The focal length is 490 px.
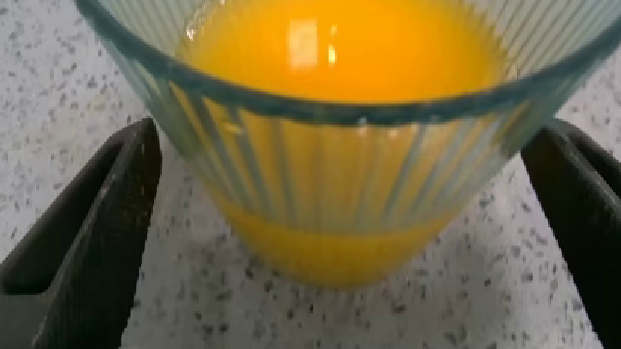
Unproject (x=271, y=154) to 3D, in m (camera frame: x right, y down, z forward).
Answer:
(-0.005, -0.003, 0.063)

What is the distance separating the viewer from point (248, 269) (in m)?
0.152

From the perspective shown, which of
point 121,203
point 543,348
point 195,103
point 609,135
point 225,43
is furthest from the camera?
point 609,135

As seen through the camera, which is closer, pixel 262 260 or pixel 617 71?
pixel 262 260

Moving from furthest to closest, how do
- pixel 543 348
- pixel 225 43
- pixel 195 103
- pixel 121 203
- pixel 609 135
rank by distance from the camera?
1. pixel 609 135
2. pixel 543 348
3. pixel 225 43
4. pixel 121 203
5. pixel 195 103

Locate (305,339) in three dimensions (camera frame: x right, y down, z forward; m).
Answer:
(-0.001, 0.047, 0.143)

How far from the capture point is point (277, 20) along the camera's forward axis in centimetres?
12.3

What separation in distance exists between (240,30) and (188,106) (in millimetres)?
65

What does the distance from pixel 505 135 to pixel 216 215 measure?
0.113 meters

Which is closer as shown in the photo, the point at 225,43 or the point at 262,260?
the point at 225,43

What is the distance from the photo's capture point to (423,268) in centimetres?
15.1

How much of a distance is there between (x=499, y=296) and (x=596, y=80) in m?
0.092

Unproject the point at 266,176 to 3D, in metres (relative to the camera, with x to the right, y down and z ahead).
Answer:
(-0.006, 0.000, 0.070)

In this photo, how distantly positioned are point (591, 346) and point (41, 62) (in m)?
0.213

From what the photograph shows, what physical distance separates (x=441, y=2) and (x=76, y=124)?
0.437 ft

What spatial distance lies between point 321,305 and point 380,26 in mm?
82

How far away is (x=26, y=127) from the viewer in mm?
176

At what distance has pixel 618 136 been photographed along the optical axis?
0.552 feet

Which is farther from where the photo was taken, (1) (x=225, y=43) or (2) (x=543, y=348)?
(2) (x=543, y=348)

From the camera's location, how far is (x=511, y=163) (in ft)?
0.541

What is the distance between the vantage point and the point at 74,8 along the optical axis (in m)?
0.201

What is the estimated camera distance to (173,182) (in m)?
0.165

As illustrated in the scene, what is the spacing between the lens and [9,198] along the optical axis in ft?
0.540
